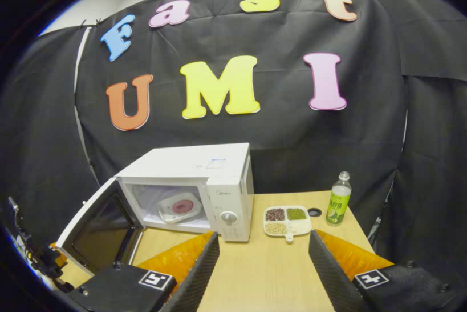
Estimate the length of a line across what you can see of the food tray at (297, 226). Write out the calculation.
Actual size ~ 15.6 cm
Opposite edges: (263, 225), (311, 222)
Apparent size = sqrt((311 - 263)**2 + (225 - 222)**2) = 48 px
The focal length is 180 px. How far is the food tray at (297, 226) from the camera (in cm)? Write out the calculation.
Distance from the camera = focal length * actual size / apparent size = 180 * 15.6 / 48 = 58.5 cm
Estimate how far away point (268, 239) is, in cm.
51.8
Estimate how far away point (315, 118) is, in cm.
74.7
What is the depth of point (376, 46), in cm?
56.3
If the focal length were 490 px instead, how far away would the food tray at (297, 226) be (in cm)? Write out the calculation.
Distance from the camera = focal length * actual size / apparent size = 490 * 15.6 / 48 = 159.2 cm
